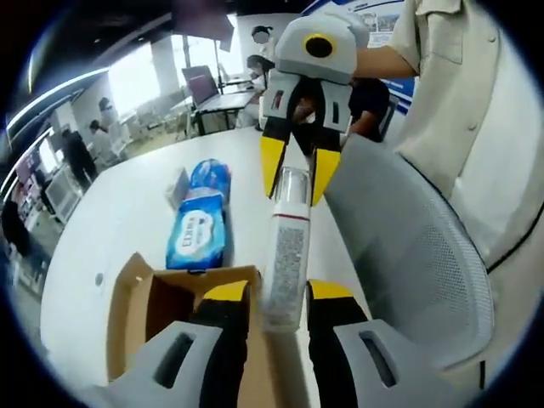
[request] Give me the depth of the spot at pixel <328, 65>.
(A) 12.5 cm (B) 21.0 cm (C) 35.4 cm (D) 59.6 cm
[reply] (A)
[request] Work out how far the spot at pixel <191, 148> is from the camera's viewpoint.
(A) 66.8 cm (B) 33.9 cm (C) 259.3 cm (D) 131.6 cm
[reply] (A)
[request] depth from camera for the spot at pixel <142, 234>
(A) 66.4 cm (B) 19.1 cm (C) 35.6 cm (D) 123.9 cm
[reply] (C)
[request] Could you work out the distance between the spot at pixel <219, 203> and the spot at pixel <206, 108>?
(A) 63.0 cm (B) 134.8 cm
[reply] (A)
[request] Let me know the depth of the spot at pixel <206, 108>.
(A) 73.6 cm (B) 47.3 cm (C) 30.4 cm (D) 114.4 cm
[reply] (A)
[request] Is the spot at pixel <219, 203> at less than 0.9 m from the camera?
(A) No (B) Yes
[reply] (B)
